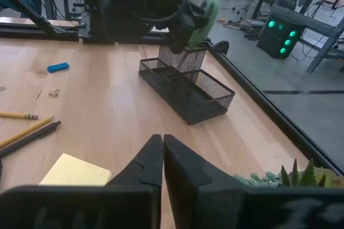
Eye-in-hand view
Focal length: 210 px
Prompt: What advance is still needed to bring the fingertips level with the organizer at pixel (187,85)? A rough figure will do.
Response: Around 372 millimeters.

Prompt: On which side, left or right, of the fingers is the organizer at pixel (187,85)?
Response: Right.

